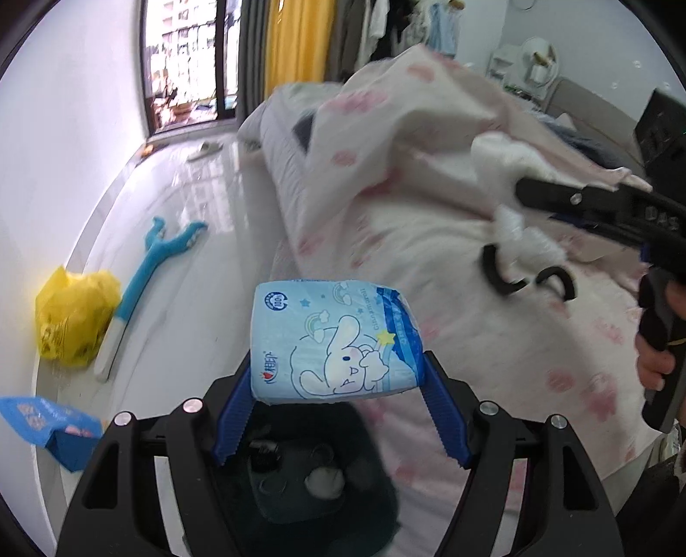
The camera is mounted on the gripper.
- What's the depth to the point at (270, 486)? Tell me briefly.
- The point at (270, 486) sits about 39.5 cm away.
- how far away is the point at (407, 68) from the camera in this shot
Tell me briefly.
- The camera is 21.7 cm from the point at (407, 68).
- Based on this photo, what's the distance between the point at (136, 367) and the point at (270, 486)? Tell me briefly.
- 44.9 cm or so.
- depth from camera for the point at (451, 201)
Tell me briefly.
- About 27.9 cm from the camera.
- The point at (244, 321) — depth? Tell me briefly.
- 65.5 cm.
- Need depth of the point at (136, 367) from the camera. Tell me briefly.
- Estimated at 50.9 cm.
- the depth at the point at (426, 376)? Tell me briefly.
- Roughly 10.4 cm from the viewpoint.
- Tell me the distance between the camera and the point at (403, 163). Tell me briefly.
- It's roughly 26.6 cm from the lens.
